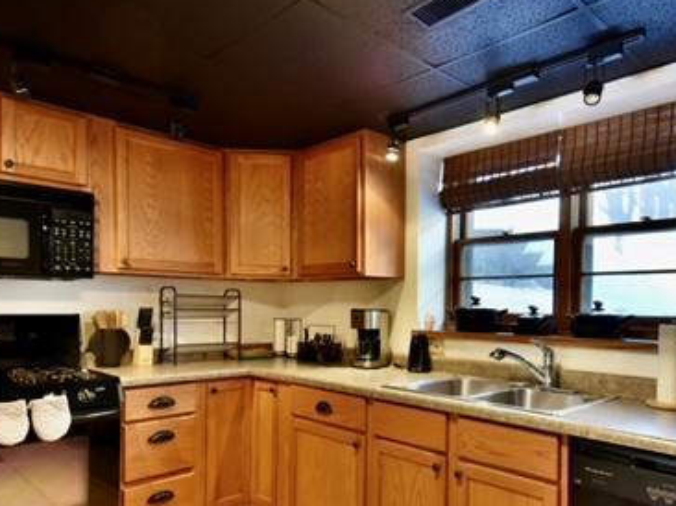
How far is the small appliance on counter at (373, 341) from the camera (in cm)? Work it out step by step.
Edges: (370, 307), (370, 368)
True span ≈ 35.3 cm
Span in pixels = 368 - 307 = 61 px
Focal length ≈ 520 px
Distance from the camera = focal length * true span / span in pixels = 520 * 35.3 / 61 = 300.9 cm
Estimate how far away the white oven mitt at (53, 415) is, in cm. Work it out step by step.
Edges: (50, 394), (50, 442)
True span ≈ 19.5 cm
Span in pixels = 442 - 394 = 48 px
Distance from the camera = focal length * true span / span in pixels = 520 * 19.5 / 48 = 211.2 cm
